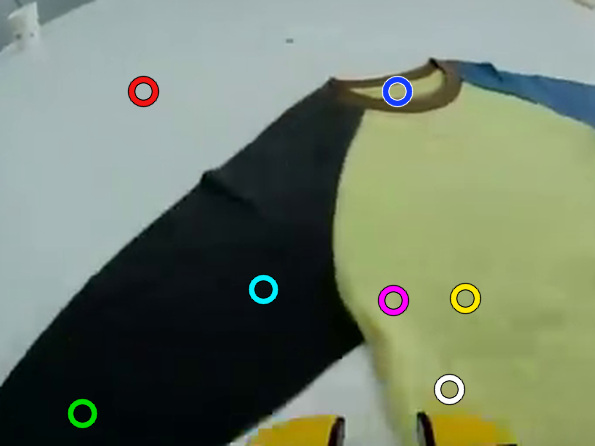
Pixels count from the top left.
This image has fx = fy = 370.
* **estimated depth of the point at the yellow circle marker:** 182 mm
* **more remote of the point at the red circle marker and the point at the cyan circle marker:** The point at the red circle marker
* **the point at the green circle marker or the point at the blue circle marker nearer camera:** The point at the green circle marker
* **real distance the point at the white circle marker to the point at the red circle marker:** 356 mm
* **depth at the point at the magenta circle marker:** 183 mm
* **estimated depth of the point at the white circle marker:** 152 mm
